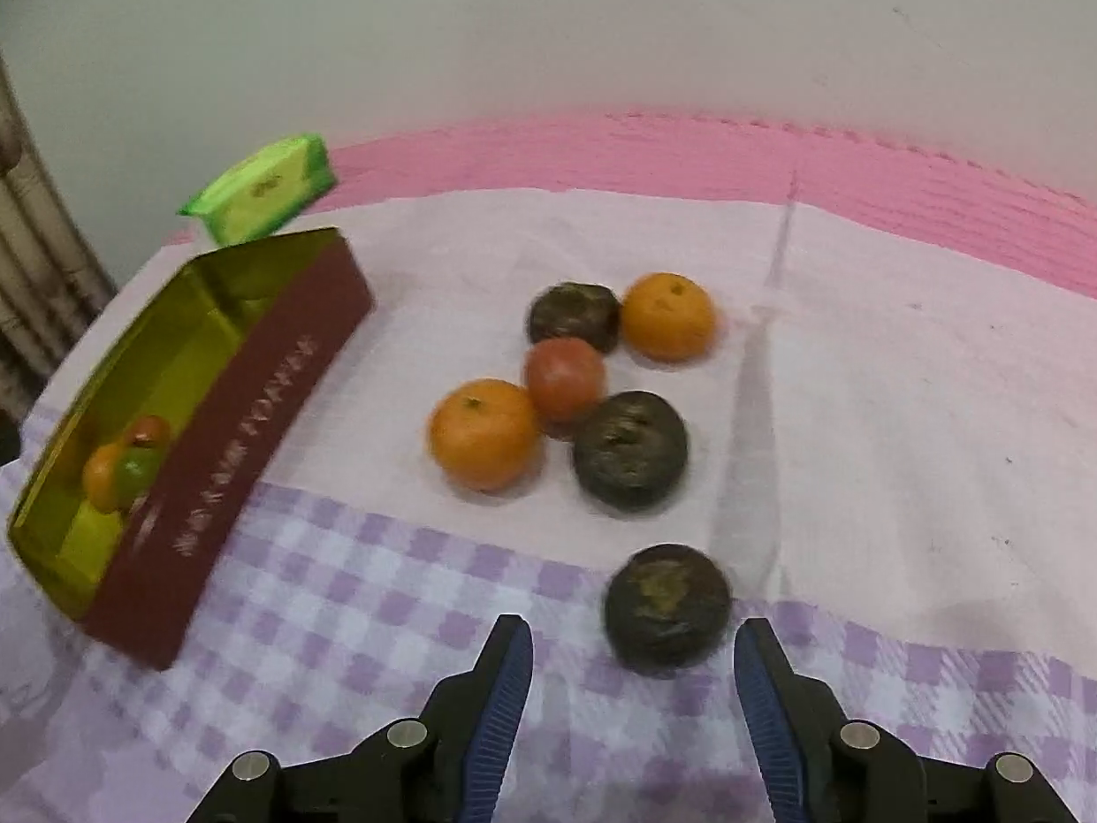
[request] Jaw opening for the dark wrinkled fruit @ <667, 605>? Use centimetres.
[reply] Roughly 3.6 cm.
[request] How far does the bench @ <1024, 384> lie from the point of view of this shot? Use centimetres.
[reply] Roughly 20.0 cm.
[request] What is the distance between the camera and the tomato @ <566, 376>? Use centimetres.
[reply] Roughly 18.9 cm.
